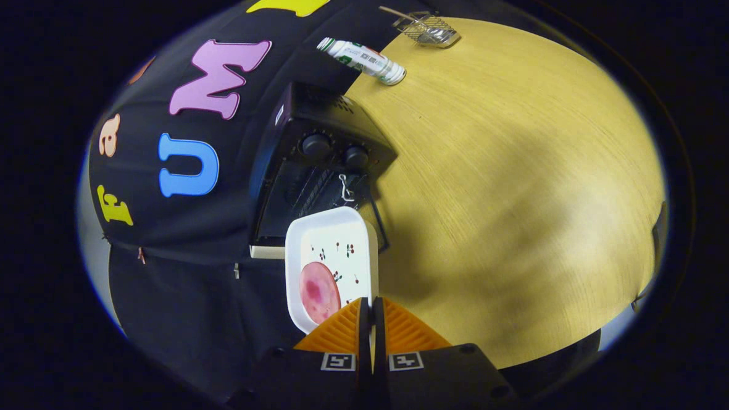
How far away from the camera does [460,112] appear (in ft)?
0.786

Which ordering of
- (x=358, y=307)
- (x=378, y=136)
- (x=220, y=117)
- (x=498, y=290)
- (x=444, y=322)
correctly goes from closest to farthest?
(x=358, y=307)
(x=498, y=290)
(x=444, y=322)
(x=378, y=136)
(x=220, y=117)

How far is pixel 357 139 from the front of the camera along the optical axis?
267 millimetres

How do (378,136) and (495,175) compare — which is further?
(378,136)

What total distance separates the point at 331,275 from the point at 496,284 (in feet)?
0.611

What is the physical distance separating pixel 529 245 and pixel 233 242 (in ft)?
3.848

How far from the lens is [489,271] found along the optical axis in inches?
7.49

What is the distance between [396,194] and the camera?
33.0 centimetres

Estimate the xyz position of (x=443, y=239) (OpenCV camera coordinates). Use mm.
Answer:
(104, 52, 249)

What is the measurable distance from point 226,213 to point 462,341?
1.049 metres

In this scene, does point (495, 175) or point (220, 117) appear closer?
point (495, 175)

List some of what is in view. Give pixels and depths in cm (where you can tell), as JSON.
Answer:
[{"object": "white square plate", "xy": [339, 240], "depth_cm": 18.6}, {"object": "black toaster oven", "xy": [317, 166], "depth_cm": 28.4}, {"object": "small wire basket", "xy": [428, 29]}, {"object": "light wooden table", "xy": [505, 191], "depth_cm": 18.7}, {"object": "oven door", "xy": [381, 228]}]

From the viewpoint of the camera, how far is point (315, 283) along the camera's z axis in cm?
19.5

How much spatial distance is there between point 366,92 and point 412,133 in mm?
246

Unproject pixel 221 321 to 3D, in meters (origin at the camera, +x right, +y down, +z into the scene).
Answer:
(-0.624, 0.545, 0.545)

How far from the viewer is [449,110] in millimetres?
255

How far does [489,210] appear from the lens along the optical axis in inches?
7.97

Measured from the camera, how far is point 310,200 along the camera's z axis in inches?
14.10
